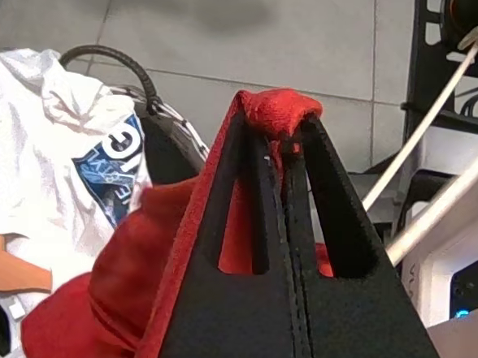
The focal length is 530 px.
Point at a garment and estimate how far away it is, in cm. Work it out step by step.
Location: (49, 127)
Endpoints: (4, 235), (90, 78)
Span in pixels = sqrt((90 - 4)^2 + (235 - 78)^2) = 179 px
Actual span ≈ 21.6 cm
Depth = focal length * actual span / span in pixels = 530 * 21.6 / 179 = 64.0 cm
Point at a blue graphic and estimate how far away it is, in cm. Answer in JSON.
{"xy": [107, 166], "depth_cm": 65.6}
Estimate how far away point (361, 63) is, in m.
1.179
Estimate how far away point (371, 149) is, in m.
1.085
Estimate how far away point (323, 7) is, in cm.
124.5
